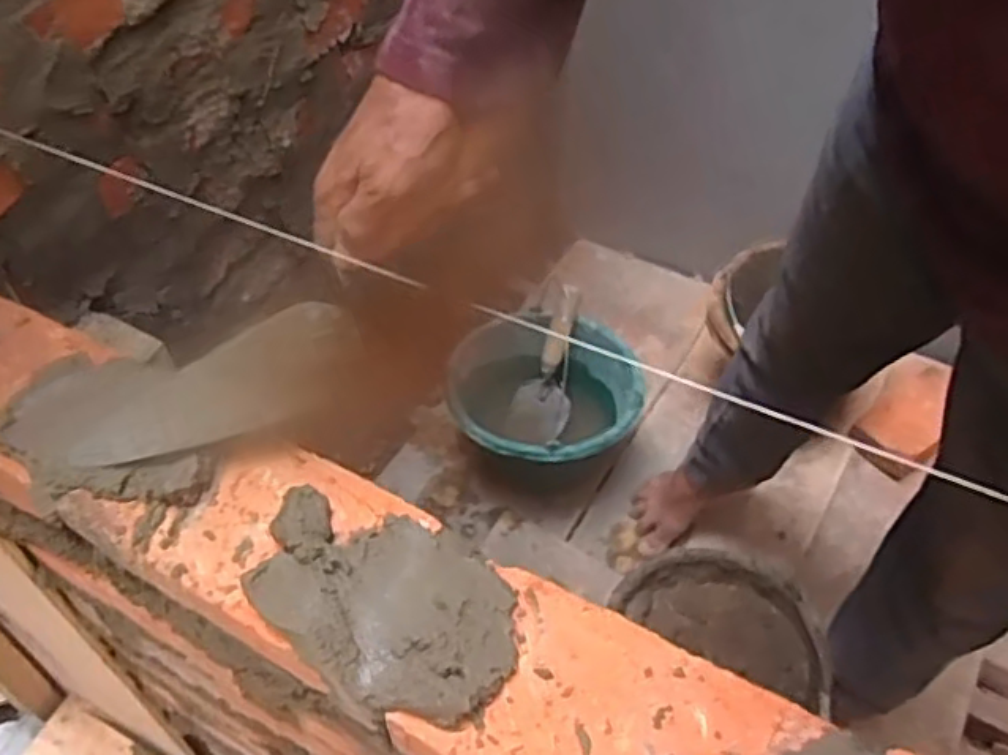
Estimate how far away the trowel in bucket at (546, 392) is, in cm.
131.2
